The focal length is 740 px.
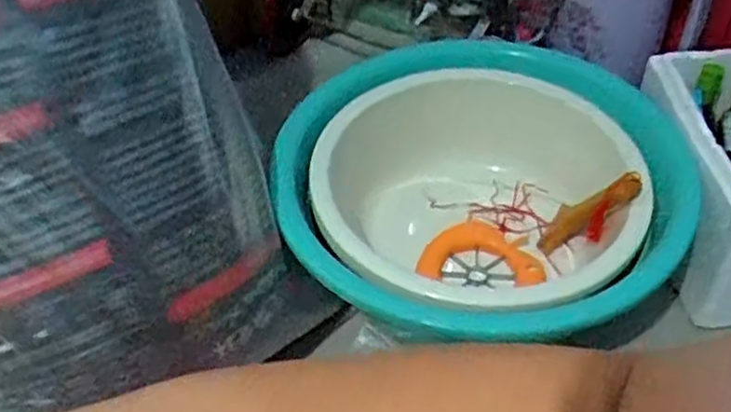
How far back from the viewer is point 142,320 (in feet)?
2.120

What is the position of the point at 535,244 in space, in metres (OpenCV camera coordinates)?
(0.206, 0.047, 0.892)

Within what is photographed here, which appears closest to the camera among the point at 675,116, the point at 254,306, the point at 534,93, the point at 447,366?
the point at 447,366

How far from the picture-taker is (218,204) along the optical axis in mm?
690

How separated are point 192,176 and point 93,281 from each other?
0.407ft

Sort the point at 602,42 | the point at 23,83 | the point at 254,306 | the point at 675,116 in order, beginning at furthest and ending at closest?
the point at 602,42 > the point at 675,116 > the point at 254,306 > the point at 23,83

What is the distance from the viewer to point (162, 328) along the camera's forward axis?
0.657 meters

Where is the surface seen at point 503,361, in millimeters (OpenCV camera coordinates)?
(59, 66, 315)

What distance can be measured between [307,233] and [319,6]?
2.261ft

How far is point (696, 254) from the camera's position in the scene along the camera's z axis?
0.759m

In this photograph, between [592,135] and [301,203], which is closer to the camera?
[301,203]

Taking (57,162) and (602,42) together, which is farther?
(602,42)

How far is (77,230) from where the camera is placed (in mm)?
610

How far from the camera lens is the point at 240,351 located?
2.308 ft

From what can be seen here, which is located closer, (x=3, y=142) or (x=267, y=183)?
(x=3, y=142)

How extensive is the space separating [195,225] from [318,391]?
412mm

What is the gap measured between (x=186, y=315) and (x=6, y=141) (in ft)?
0.697

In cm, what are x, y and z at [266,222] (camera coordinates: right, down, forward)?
(-10.0, 1.7, 74.9)

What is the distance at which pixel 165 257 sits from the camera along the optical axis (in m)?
0.654

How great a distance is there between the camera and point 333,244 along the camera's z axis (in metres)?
0.769

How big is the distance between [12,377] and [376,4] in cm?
90.7

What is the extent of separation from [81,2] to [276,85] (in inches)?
34.04

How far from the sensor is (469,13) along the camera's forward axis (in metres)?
1.221
